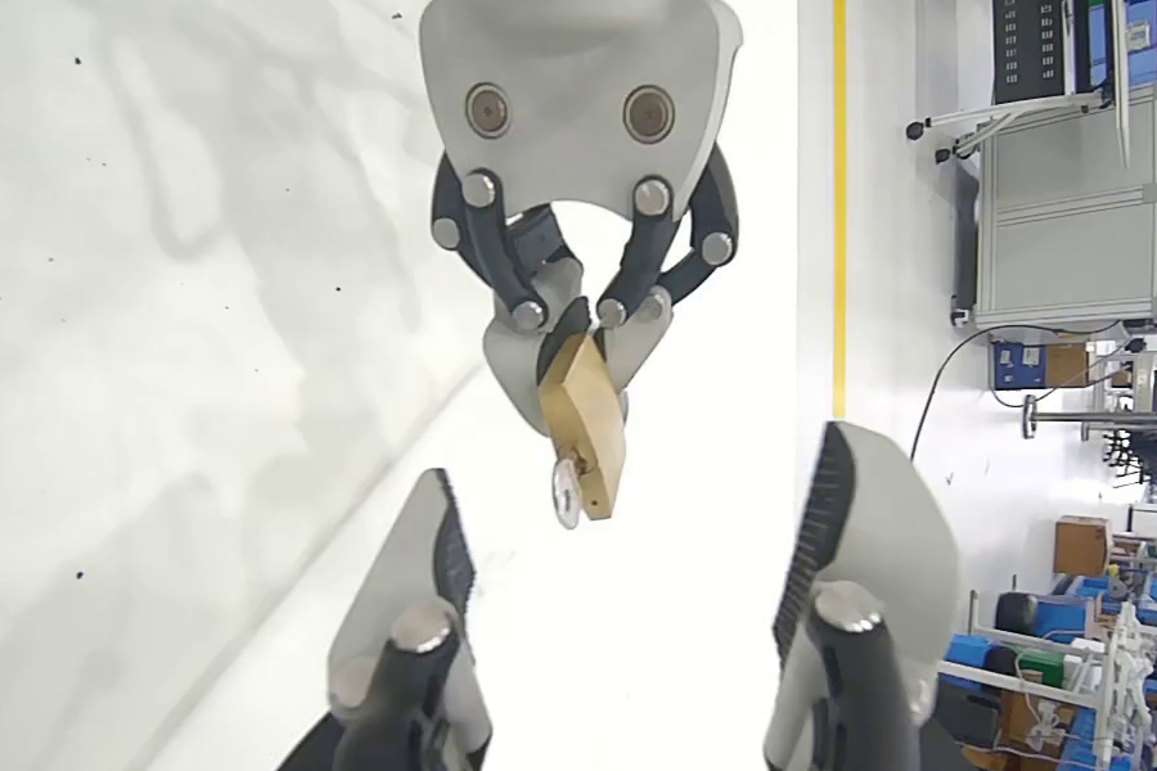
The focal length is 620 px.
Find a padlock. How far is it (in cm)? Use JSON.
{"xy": [585, 423], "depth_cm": 17.2}
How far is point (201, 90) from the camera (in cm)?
21.6
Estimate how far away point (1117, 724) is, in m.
2.471
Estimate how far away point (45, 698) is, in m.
0.195
